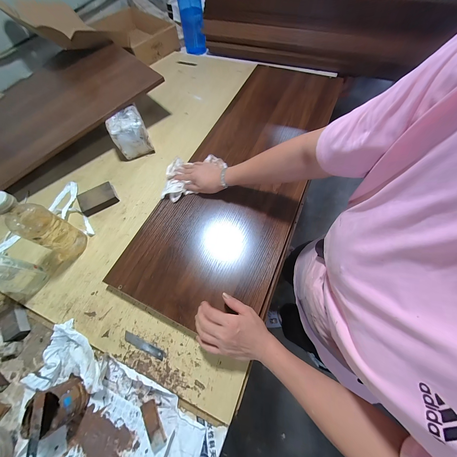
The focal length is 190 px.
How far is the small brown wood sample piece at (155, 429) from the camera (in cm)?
36.2
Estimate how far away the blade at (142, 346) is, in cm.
41.5
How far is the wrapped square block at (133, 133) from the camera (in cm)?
63.5
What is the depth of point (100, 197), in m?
0.562
